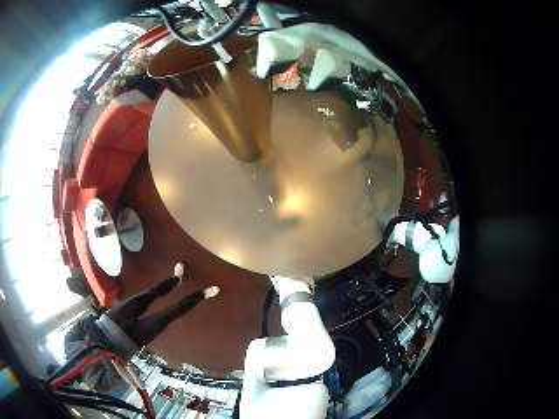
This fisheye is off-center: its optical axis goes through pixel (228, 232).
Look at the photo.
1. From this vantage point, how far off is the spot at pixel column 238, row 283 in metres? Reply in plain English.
Measured from the camera, the spot at pixel column 238, row 283 is 1.32 m away.
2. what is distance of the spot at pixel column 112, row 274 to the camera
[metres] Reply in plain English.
Judging by eye, the spot at pixel column 112, row 274 is 1.11 m from the camera.
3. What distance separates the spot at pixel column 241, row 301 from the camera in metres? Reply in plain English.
From the viewpoint of this photo, the spot at pixel column 241, row 301 is 1.35 m away.
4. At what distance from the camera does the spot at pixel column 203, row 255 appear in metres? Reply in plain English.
The camera is separated from the spot at pixel column 203, row 255 by 1.34 m.
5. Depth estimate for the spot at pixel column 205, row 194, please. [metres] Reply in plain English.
The spot at pixel column 205, row 194 lies at roughly 0.34 m from the camera.
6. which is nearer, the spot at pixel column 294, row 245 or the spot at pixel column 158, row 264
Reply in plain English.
Weighing the spot at pixel column 294, row 245 against the spot at pixel column 158, row 264 for camera distance, the nearer is the spot at pixel column 294, row 245.
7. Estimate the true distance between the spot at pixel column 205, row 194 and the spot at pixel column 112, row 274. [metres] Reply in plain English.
distance from the spot at pixel column 205, row 194 to the spot at pixel column 112, row 274 is roughly 1.53 m
